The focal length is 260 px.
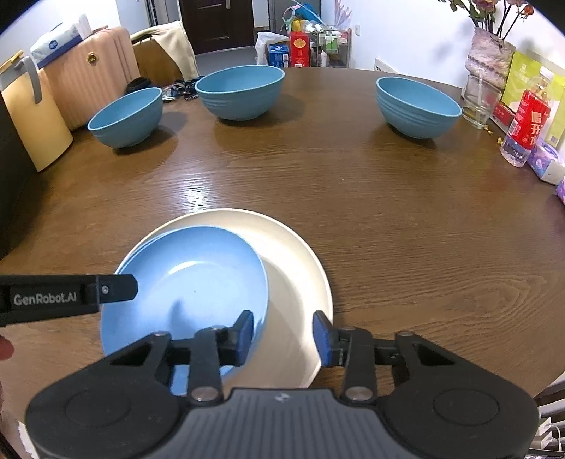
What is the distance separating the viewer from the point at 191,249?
19.7 cm

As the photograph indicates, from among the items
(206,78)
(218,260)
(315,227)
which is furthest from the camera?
(206,78)

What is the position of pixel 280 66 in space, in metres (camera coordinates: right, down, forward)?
(-0.024, -1.415, 1.601)

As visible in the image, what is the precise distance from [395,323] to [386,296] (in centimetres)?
2.7

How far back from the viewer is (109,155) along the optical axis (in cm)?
38.7

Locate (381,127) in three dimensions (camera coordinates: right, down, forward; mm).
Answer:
(165, -216, 385)

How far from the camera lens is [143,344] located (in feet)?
0.254

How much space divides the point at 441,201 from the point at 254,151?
26.3 centimetres

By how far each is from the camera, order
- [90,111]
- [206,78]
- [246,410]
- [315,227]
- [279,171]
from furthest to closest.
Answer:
[90,111], [206,78], [279,171], [315,227], [246,410]

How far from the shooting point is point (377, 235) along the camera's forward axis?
0.862 feet

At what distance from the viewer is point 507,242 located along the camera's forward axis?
9.95 inches

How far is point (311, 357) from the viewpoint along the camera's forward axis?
0.185m

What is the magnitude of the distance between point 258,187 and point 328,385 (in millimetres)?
228

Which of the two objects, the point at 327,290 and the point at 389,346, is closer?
the point at 389,346

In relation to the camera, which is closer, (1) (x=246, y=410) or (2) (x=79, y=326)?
(1) (x=246, y=410)

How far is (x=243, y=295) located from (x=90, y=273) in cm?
21.1

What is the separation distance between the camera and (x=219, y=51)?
11.345 ft

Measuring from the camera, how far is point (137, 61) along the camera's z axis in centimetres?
58.1

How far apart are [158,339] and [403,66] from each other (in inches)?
57.17

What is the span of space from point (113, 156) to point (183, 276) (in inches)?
14.05

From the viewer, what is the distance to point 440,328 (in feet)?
0.669

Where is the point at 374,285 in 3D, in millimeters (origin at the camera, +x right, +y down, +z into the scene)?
(84, 28, 232)

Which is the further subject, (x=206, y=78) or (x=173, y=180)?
(x=206, y=78)
